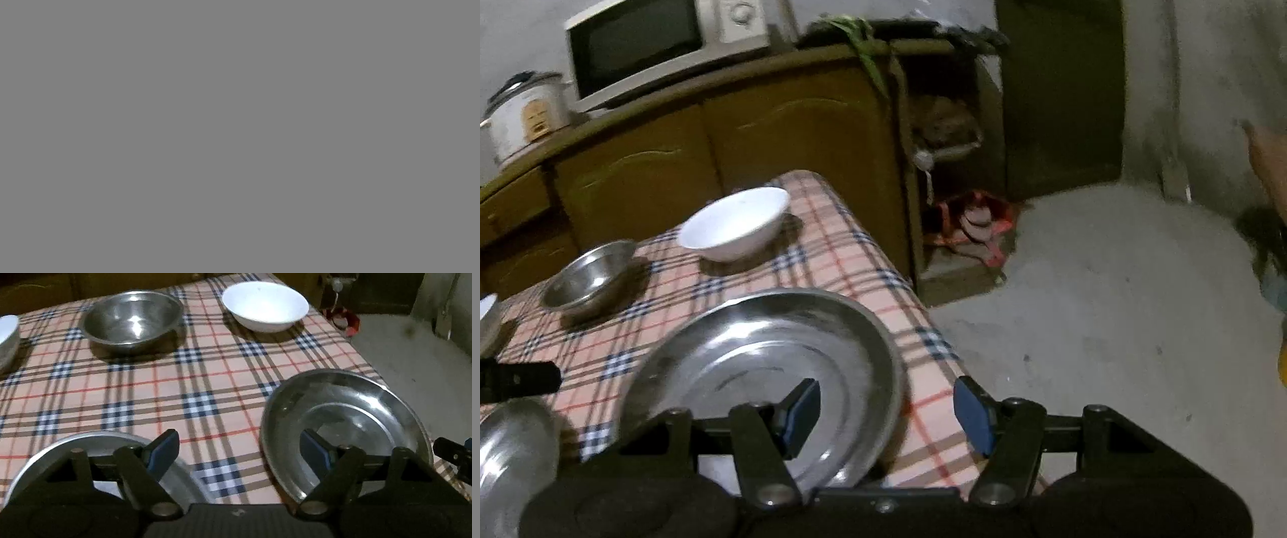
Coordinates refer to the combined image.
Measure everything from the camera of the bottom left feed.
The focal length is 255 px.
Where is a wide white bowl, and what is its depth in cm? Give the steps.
Position in the image: (264, 306)
Opposite edges: (223, 303), (308, 310)
Span in the image = √((308 − 223)² + (310 − 303)²) = 85 px
Real span ≈ 14.3 cm
Depth = focal length × real span ÷ span in the image = 255 × 14.3 ÷ 85 = 42.9 cm
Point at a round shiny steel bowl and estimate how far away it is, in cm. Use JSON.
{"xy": [132, 321], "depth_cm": 40.2}
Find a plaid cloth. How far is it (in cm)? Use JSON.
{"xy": [181, 381], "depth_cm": 32.2}
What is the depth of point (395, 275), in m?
1.488
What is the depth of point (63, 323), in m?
0.395
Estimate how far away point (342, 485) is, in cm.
7.0
